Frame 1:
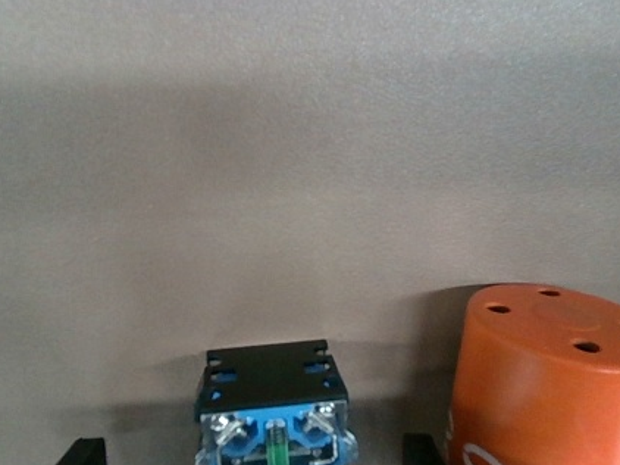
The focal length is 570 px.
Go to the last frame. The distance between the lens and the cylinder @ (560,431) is 11.9 centimeters.
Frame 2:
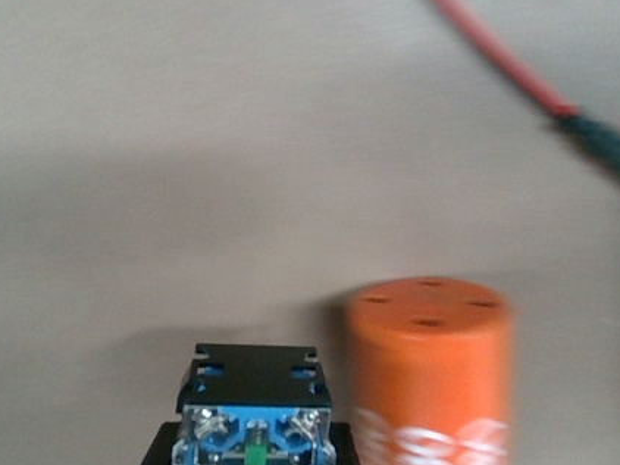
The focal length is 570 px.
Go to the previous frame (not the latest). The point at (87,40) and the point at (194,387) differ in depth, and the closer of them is the point at (87,40).
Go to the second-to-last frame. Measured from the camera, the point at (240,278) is 14.2 centimeters away.
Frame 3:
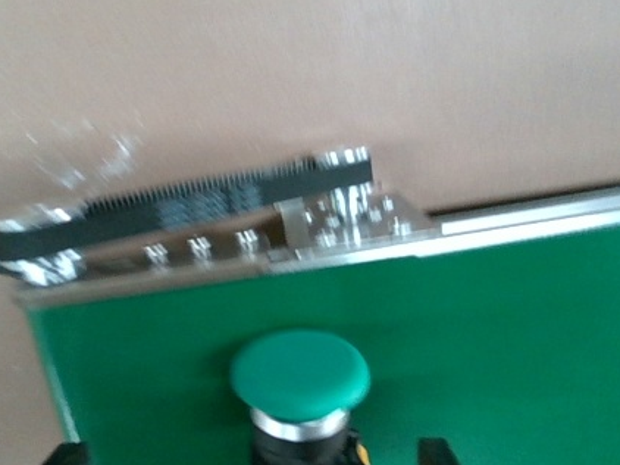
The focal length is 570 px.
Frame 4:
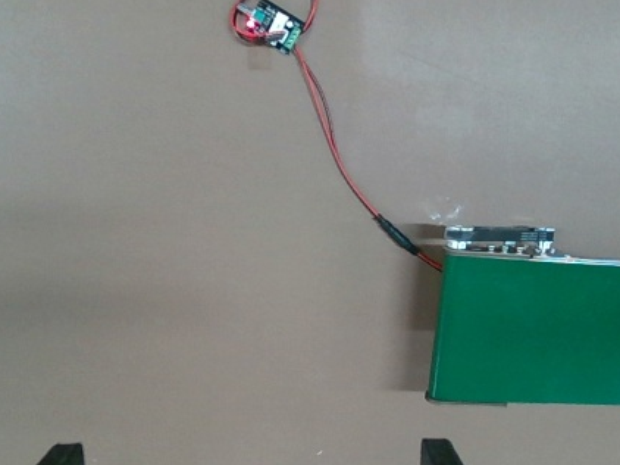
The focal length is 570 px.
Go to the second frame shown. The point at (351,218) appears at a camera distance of 18.0 centimeters.
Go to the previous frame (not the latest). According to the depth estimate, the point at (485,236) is 18.0 centimeters from the camera.
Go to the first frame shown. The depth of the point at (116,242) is 13.5 centimeters.
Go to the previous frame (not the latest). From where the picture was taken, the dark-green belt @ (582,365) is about 19.5 centimeters away.
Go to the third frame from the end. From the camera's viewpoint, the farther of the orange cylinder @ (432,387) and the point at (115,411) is the point at (115,411).
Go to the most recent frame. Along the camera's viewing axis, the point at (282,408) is 63.2 centimeters out.
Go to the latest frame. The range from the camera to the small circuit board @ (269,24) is 54.7 centimeters.
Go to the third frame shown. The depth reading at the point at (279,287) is 17.7 centimeters.
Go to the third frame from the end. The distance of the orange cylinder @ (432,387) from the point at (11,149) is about 13.5 centimeters.
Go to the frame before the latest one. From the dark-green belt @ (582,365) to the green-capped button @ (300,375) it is 9.8 centimeters.
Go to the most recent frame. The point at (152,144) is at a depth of 56.8 centimeters.
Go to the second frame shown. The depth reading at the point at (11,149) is 15.9 centimeters.
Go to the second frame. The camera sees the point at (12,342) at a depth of 17.3 centimeters.
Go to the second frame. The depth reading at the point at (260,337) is 18.6 centimeters.
